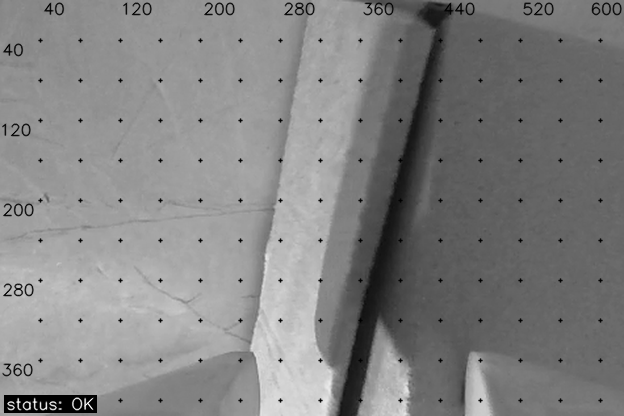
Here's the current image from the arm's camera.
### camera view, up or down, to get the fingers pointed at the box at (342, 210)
up

